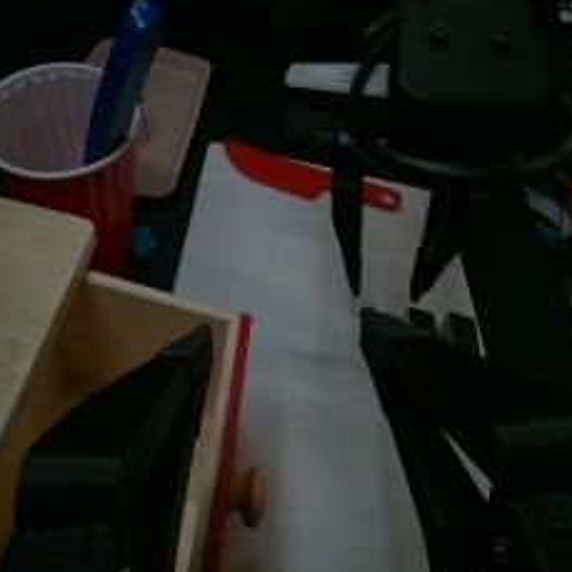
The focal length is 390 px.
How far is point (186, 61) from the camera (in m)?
0.489
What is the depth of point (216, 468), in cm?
15.9
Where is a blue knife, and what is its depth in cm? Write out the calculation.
Location: (128, 76)
Edge pixels: (103, 75), (141, 89)
Apparent size = √((141 − 103)² + (89 − 75)²) = 40 px
Physical size ≈ 2.1 cm
Depth = focal length × physical size / apparent size = 390 × 2.1 / 40 = 20.5 cm
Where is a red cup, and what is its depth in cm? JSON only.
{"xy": [53, 151], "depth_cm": 28.8}
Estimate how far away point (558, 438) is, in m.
0.072
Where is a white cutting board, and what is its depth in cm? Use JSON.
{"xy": [298, 375], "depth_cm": 28.9}
